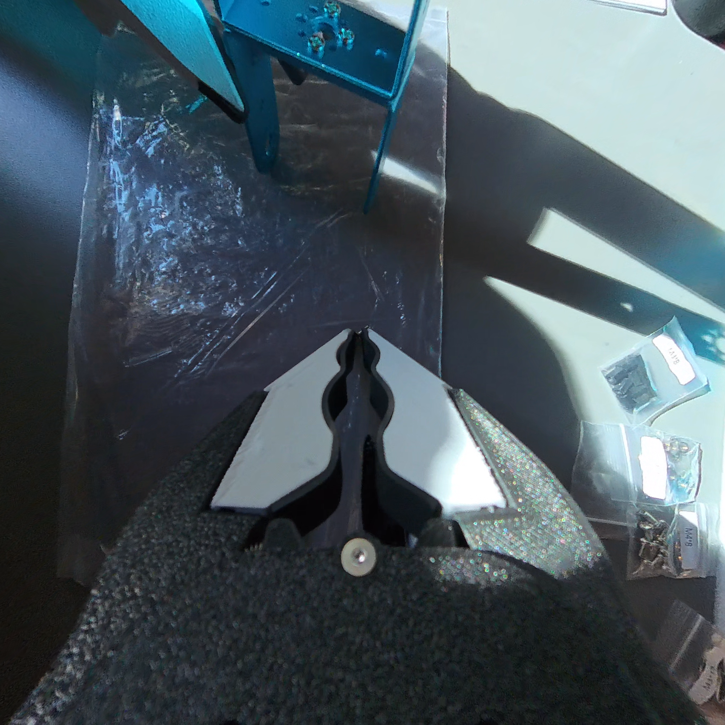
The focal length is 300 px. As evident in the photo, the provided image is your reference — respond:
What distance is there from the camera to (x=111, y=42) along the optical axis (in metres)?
0.150

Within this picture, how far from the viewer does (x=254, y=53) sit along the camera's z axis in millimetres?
103

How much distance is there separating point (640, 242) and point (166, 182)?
0.856 ft

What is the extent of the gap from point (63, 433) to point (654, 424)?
0.302m

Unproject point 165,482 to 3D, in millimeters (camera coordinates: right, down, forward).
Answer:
(-44, 27, 68)

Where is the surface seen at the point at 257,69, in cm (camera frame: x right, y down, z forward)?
(-3.8, -10.5, 10.9)

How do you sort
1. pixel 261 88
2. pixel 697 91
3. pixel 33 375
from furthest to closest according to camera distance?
pixel 697 91, pixel 33 375, pixel 261 88

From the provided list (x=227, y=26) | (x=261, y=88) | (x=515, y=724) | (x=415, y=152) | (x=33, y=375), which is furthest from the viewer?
(x=415, y=152)

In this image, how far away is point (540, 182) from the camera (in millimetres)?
173

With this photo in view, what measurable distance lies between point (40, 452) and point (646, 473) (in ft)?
0.992

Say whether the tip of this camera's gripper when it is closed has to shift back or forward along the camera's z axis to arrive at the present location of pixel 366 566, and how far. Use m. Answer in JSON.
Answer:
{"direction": "back", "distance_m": 0.101}

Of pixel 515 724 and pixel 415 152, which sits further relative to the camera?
pixel 415 152

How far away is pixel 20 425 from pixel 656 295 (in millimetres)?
333

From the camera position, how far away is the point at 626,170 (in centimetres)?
17.9

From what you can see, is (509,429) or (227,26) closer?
(227,26)

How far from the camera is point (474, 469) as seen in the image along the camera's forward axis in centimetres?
7.1

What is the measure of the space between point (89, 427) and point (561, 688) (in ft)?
0.594

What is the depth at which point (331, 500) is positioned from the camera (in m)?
0.074

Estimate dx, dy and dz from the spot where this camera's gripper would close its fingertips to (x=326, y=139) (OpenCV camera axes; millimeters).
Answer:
(-18, -102, 8)

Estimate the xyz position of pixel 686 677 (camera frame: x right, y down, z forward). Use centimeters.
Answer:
(16.7, 16.3, 15.7)

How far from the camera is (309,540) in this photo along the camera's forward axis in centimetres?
14.6

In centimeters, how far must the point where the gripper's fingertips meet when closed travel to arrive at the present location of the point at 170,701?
13.0

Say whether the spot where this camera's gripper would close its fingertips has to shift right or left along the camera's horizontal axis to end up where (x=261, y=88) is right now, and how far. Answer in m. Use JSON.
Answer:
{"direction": "left", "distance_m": 0.038}

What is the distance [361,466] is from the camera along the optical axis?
152 mm

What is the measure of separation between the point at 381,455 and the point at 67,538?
15.8cm

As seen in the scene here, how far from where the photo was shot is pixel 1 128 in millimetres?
142

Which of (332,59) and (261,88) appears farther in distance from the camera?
(261,88)
